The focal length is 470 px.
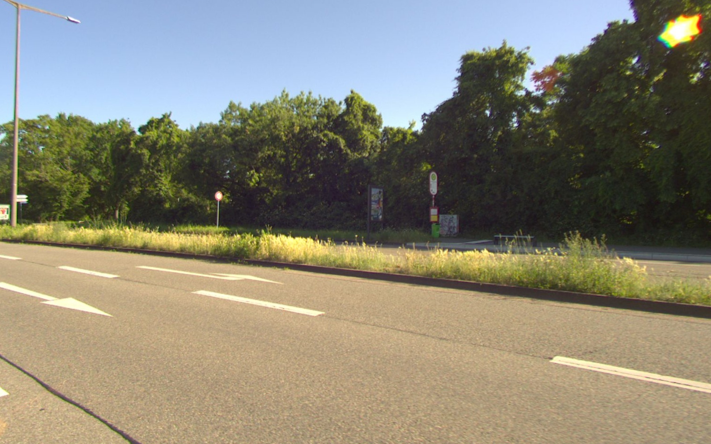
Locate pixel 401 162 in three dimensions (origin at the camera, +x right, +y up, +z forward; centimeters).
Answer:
(328, 425, 3445)

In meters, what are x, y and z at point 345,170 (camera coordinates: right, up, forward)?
(-0.82, 3.99, 37.15)

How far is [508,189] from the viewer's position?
27.5m

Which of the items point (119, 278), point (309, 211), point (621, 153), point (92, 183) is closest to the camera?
point (119, 278)

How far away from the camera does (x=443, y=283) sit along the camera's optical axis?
9.54 meters

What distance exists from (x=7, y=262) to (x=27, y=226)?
5681cm

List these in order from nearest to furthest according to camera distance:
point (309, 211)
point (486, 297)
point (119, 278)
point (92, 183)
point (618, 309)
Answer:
point (618, 309) → point (486, 297) → point (119, 278) → point (309, 211) → point (92, 183)

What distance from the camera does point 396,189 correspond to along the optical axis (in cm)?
3182

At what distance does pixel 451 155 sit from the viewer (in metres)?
29.5

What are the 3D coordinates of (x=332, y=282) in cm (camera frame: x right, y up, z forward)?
(-53, -134, 1070)

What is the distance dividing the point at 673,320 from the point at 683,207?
1906cm

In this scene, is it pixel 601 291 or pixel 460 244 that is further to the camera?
pixel 460 244

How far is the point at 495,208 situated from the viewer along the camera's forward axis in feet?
91.4

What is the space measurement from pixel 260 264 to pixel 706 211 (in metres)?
19.9

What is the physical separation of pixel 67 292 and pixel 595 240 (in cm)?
2420

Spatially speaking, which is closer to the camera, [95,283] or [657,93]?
[95,283]

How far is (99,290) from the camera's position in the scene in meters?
10.1

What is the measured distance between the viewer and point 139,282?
11.3 meters

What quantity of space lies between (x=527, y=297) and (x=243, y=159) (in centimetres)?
3010

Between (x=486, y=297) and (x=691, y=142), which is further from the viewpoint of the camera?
(x=691, y=142)

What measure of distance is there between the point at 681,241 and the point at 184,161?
33.4 meters

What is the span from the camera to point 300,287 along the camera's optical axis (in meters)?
10.6

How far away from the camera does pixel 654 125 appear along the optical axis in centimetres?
2279
